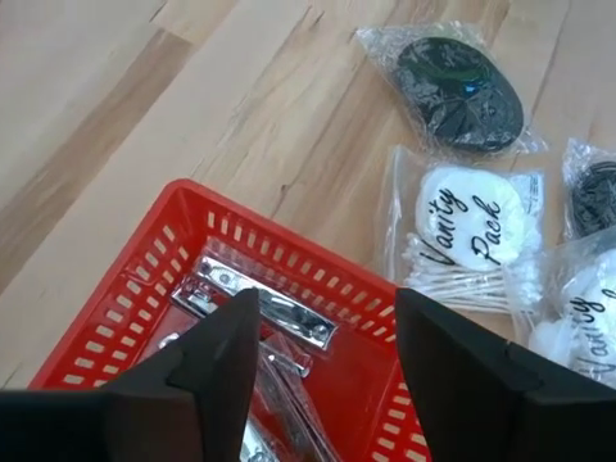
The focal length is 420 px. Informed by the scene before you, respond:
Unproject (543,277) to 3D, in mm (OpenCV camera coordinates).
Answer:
(131, 26, 234)

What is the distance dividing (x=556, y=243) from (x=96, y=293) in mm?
263

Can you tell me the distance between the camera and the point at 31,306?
0.204 m

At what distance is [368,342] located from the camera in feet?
0.724

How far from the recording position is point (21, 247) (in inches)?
8.37

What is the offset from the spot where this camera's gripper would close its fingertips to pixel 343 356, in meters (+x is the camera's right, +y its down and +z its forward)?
(0.012, 0.045, 0.107)

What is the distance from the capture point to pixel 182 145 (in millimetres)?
247

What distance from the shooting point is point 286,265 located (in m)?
0.195

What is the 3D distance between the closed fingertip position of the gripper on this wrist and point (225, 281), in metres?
0.111

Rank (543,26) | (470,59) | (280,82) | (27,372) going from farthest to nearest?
(543,26)
(470,59)
(280,82)
(27,372)

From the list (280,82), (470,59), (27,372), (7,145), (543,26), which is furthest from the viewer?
(543,26)

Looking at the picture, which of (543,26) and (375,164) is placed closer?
(375,164)

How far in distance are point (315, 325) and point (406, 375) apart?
114 millimetres

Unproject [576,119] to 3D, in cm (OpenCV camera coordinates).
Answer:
(19.4, -8.0, 30.5)

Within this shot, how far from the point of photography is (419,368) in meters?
0.090

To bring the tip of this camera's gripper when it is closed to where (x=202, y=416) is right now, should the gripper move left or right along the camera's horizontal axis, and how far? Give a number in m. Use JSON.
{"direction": "left", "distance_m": 0.021}

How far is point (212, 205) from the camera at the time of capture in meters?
0.182

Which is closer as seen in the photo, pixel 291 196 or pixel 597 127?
pixel 291 196

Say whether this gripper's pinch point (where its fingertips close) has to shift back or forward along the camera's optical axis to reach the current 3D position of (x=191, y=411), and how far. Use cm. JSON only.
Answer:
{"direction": "back", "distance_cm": 5.7}

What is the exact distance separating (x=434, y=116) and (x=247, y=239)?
0.157 metres

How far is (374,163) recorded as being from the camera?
0.264 metres

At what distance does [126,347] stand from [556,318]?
0.220 metres

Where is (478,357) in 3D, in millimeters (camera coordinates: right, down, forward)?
(28, 21, 69)

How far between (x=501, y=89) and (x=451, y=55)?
0.138 feet

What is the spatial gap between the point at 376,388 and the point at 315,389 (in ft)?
0.105

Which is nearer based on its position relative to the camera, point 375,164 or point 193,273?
point 193,273

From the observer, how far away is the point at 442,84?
0.933 ft
